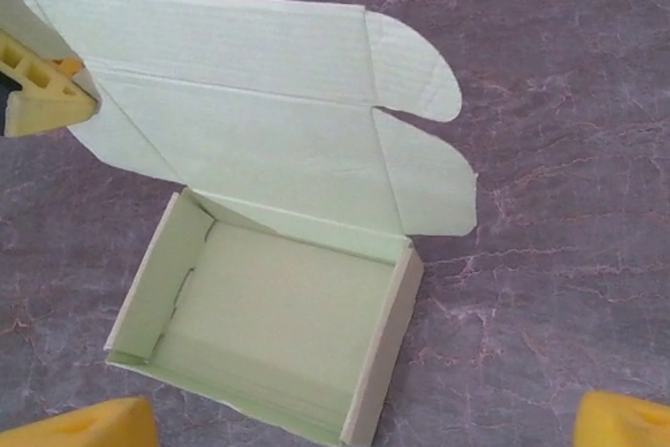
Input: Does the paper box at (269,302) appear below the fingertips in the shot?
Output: No.
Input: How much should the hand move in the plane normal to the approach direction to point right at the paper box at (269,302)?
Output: Left 5.6 centimeters, then down 11.2 centimeters.
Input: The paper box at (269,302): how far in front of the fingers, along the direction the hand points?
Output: 19.8 centimeters.
